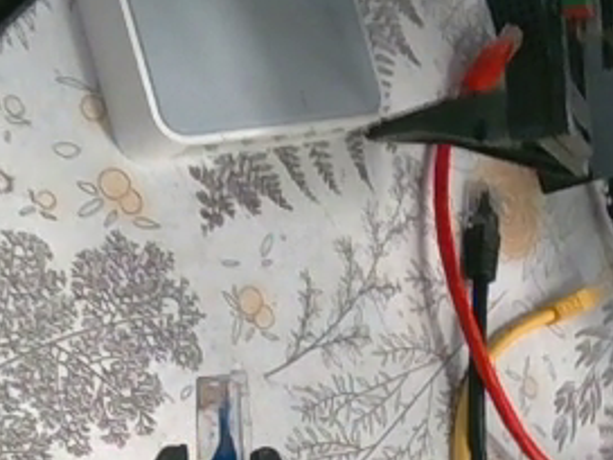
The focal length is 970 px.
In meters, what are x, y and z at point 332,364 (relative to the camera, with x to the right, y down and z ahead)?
(0.008, 0.047, 0.338)

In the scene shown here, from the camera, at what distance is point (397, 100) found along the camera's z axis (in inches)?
15.60

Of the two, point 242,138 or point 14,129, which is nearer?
point 14,129

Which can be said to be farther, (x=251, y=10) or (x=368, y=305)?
(x=368, y=305)

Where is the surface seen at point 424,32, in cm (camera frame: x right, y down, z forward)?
(4.8, -8.1, 41.9)

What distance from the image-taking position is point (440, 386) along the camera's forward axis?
374mm

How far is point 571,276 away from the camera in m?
0.451

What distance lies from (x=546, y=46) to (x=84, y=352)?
153mm

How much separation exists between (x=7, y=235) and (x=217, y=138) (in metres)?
0.075

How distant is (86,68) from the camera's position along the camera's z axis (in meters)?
0.301

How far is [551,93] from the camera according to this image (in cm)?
26.8

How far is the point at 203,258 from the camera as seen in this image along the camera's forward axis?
0.312 m

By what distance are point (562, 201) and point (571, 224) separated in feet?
0.038

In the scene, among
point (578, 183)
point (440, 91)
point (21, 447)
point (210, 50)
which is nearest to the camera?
point (21, 447)

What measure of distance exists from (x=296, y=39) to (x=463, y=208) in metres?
0.109

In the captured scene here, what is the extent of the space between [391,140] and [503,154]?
0.133 feet

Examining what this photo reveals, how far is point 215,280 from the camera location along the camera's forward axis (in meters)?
0.314

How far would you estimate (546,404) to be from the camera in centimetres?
41.5

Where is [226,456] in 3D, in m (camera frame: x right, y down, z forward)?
(-0.011, 0.031, 0.131)

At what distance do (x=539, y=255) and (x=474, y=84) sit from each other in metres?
0.081

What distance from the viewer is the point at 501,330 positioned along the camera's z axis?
1.332 feet

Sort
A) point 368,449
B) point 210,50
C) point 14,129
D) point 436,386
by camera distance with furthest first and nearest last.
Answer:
point 436,386 → point 368,449 → point 210,50 → point 14,129
